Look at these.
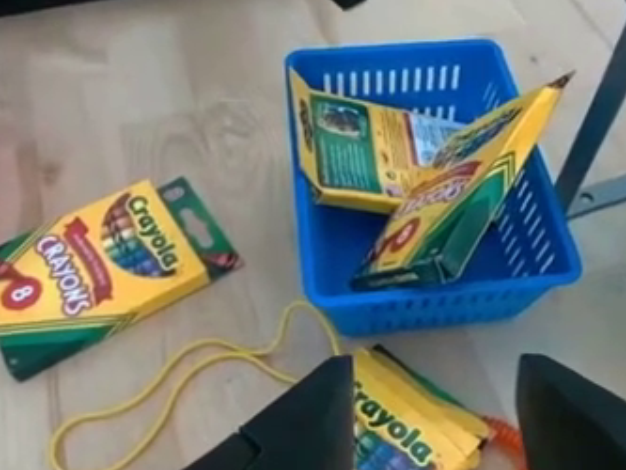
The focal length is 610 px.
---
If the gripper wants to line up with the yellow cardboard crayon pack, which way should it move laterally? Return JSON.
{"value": "left"}
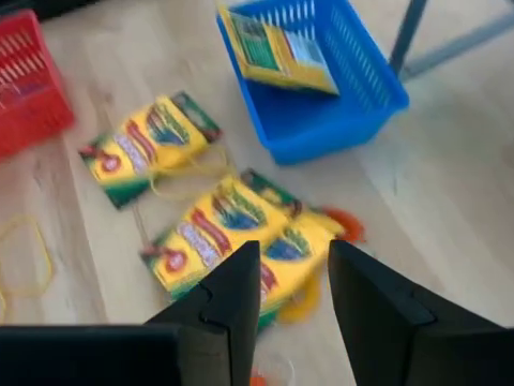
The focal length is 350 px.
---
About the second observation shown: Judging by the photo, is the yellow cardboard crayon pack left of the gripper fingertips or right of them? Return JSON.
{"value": "left"}
